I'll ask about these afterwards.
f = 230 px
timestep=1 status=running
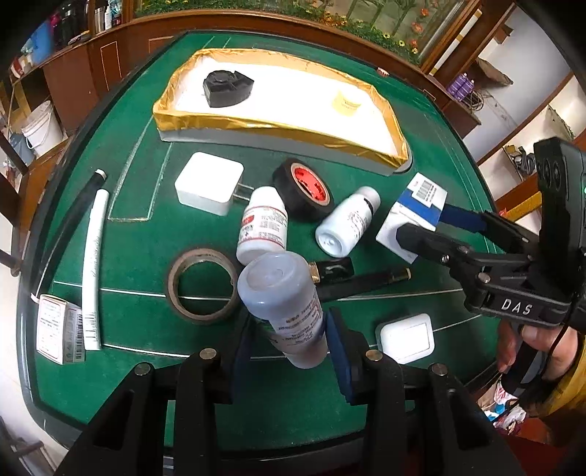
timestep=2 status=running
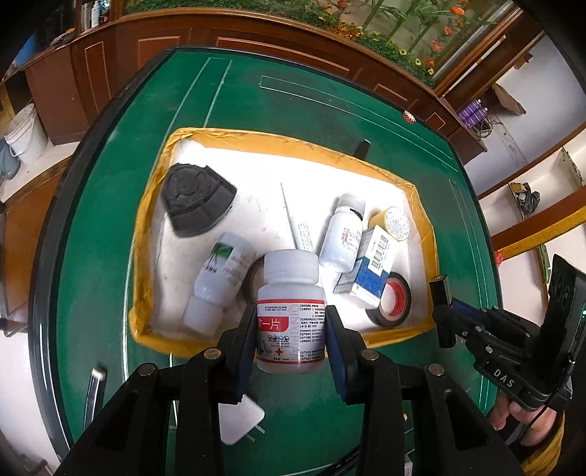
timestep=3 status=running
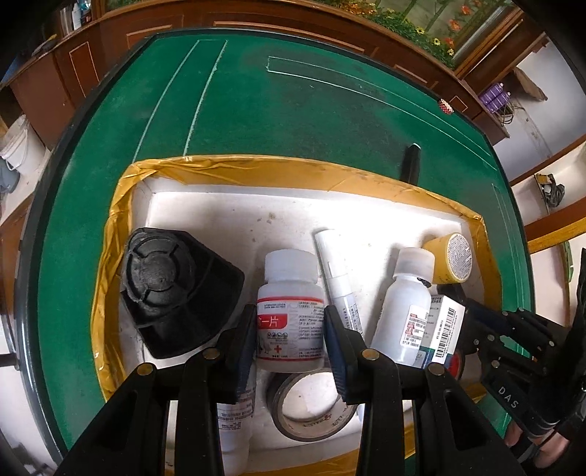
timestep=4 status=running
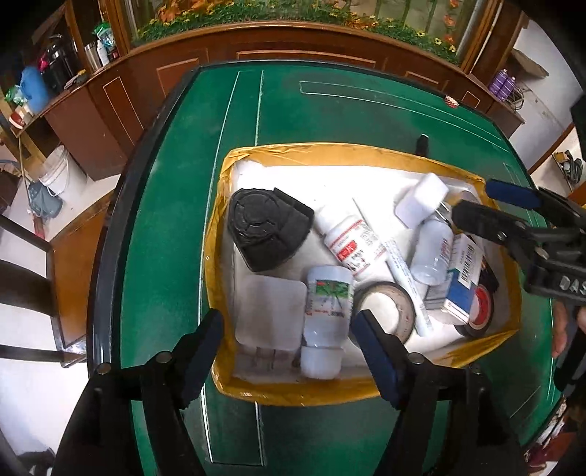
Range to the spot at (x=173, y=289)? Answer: Close to 0.175 m.
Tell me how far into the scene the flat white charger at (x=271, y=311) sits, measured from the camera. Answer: The depth is 0.148 m.
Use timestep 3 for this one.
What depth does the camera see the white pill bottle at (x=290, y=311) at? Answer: 0.100 m, roughly.
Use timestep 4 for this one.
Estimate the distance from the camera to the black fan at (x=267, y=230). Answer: Approximately 0.161 m.
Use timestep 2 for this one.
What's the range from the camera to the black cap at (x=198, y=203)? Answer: It's roughly 0.170 m from the lens.
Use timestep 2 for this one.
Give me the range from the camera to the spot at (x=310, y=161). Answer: Estimated at 0.229 m.
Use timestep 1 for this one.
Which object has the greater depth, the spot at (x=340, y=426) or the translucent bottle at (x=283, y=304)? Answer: The spot at (x=340, y=426) is further.
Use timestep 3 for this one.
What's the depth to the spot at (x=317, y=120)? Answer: The spot at (x=317, y=120) sits about 0.197 m away.
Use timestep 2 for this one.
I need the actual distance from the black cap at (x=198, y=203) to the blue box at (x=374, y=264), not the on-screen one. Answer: Straight line: 0.165 m.
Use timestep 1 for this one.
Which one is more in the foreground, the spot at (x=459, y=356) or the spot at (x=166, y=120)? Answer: Closer: the spot at (x=166, y=120)
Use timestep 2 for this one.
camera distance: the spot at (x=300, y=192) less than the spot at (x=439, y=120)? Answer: Yes
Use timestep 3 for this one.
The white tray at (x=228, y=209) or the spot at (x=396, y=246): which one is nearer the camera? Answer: The white tray at (x=228, y=209) sits closer.
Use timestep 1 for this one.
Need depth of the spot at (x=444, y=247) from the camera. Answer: 0.113 m or so.
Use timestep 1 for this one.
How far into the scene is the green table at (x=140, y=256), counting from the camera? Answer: The depth is 0.156 m.
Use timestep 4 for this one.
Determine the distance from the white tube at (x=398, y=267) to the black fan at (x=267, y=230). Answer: Best guess: 0.116 m.
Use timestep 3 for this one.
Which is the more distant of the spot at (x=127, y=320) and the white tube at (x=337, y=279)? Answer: The white tube at (x=337, y=279) is more distant.
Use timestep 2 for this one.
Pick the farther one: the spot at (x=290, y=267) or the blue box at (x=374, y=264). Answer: The blue box at (x=374, y=264) is farther.
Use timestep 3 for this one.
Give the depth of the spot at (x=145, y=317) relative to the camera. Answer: About 0.090 m.
